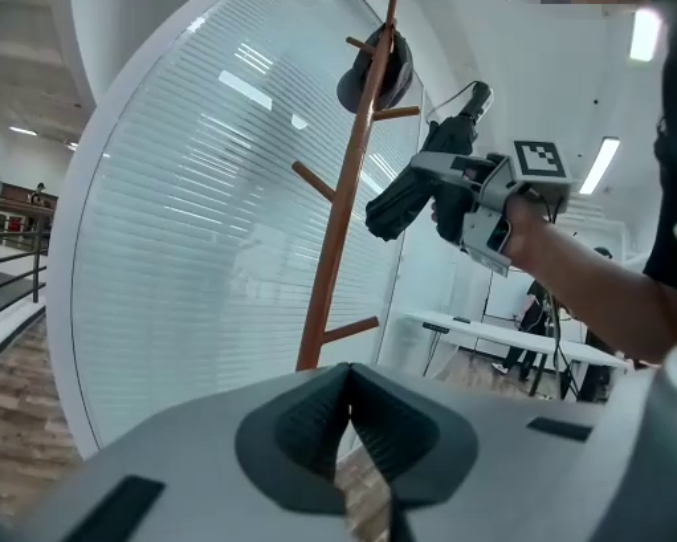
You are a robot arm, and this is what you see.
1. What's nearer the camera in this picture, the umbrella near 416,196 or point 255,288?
the umbrella near 416,196
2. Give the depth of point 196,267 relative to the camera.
around 360 mm
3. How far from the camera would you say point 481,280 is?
around 3058 mm
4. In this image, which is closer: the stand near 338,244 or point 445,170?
point 445,170
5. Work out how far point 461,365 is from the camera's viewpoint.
around 2554 mm
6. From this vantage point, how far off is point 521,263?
around 180 mm
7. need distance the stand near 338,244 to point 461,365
around 3268 mm
